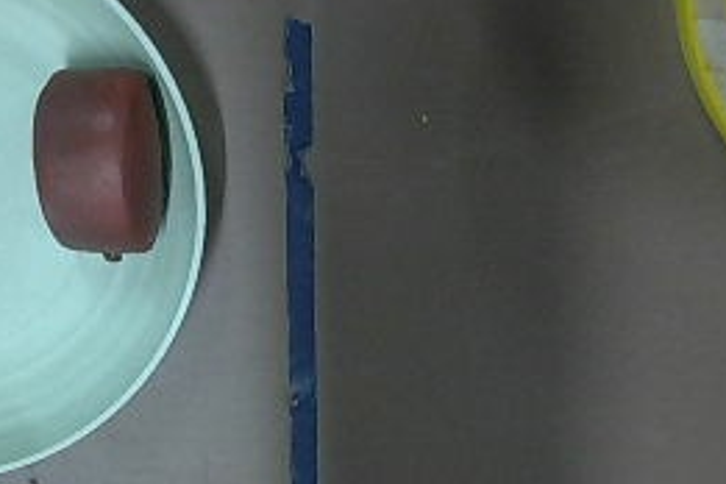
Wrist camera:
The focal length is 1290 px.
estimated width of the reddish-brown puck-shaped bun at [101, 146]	4.1 centimetres
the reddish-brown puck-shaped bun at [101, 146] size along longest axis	5.9 centimetres
